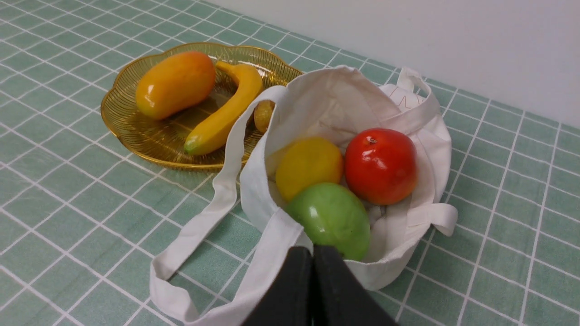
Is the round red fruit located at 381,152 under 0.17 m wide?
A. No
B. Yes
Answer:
B
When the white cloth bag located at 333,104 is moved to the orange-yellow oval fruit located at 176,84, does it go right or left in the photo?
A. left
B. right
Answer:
A
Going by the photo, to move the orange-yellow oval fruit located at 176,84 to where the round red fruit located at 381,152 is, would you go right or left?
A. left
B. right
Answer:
B
